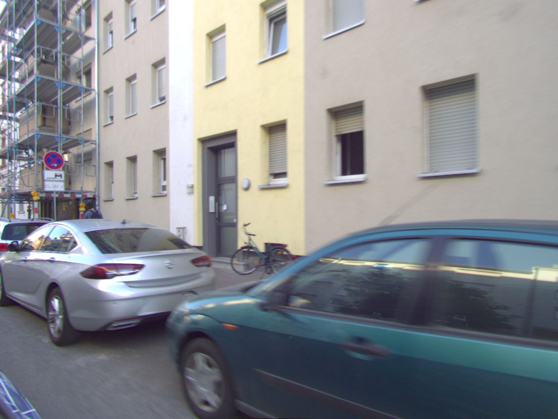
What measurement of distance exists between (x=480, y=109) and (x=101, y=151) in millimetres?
12912

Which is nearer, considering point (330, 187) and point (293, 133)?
point (330, 187)

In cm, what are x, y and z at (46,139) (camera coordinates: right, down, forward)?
(-892, -261, 1328)

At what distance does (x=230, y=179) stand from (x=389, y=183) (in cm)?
458

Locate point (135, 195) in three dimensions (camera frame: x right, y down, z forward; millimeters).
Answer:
(-5081, -479, 12309)

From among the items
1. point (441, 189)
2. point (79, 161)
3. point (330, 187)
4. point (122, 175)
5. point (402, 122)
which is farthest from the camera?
point (79, 161)

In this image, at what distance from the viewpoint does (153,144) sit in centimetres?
1095

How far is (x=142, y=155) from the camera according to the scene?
37.4 ft

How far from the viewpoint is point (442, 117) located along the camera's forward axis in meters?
5.62

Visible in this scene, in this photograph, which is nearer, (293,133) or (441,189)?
(441,189)

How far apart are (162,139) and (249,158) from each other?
3.89 metres

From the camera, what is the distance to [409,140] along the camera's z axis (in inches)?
225

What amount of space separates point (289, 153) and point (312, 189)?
114 centimetres

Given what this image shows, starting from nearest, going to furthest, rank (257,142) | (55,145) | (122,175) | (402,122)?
(402,122)
(257,142)
(122,175)
(55,145)

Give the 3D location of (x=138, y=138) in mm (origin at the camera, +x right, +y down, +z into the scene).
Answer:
(-4687, -2306, 11537)

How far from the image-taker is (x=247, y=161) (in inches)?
322

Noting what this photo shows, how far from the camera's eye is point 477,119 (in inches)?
209

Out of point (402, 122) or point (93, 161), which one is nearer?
point (402, 122)

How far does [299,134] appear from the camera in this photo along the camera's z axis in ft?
23.6

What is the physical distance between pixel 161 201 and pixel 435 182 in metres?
8.00

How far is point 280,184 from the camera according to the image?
7.81m

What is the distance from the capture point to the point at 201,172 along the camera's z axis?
31.4ft

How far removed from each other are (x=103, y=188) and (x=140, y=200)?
2.92 meters
